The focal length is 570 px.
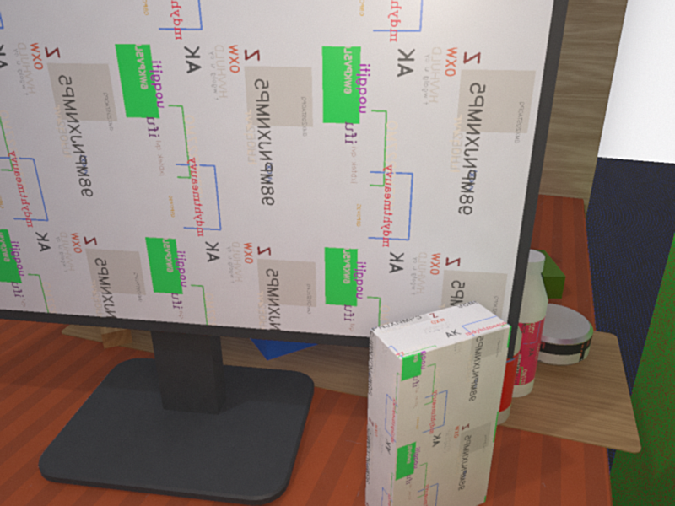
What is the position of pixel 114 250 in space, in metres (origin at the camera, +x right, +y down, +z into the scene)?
(-0.183, -0.002, 0.466)

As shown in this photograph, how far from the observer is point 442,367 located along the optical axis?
0.375 meters

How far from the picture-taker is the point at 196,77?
1.303 ft

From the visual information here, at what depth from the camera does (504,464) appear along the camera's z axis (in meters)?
0.496

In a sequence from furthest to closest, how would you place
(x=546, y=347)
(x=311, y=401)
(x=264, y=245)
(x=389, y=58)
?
(x=546, y=347), (x=311, y=401), (x=264, y=245), (x=389, y=58)

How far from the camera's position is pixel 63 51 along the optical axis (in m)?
0.403

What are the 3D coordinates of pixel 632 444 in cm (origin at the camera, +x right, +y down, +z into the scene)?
(26.8, 17.4, 51.6)

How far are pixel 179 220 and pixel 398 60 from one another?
8.13 inches

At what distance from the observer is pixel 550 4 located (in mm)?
348

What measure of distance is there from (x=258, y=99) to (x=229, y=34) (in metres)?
0.045

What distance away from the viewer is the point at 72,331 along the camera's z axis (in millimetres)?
688

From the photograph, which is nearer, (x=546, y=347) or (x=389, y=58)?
(x=389, y=58)

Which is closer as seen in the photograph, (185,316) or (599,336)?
(185,316)

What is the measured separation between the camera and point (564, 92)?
106.4 cm

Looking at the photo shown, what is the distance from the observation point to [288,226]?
43.5 centimetres

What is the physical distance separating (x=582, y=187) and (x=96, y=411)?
96.1cm

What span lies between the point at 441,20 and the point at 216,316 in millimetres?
288

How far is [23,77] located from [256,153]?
0.180 meters

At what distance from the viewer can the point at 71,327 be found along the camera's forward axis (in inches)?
27.43

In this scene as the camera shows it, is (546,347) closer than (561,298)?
Yes

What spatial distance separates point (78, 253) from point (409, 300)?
0.276m

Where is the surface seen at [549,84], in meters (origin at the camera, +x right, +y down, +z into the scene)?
(0.137, -0.109, 0.368)

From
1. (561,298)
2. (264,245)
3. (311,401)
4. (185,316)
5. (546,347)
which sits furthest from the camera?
(561,298)
